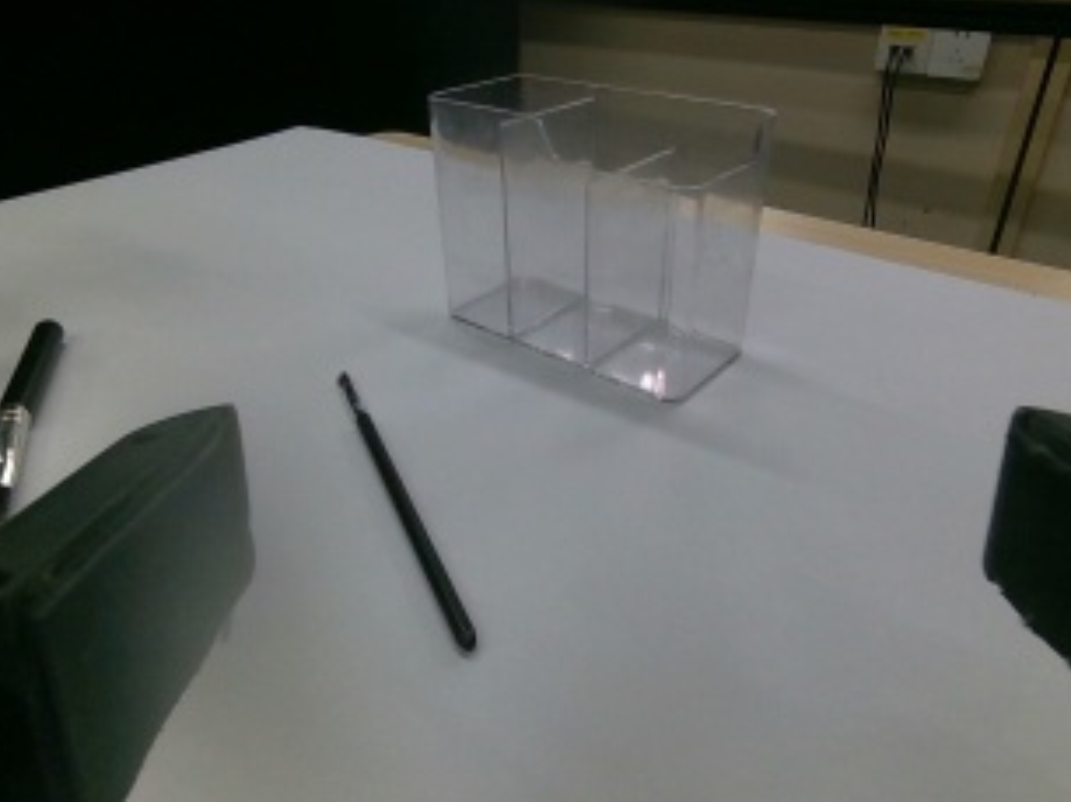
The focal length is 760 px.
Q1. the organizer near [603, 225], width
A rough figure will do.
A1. 13 cm

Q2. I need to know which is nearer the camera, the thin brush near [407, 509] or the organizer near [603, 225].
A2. The thin brush

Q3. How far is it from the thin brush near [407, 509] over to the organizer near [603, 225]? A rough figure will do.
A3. 12 cm

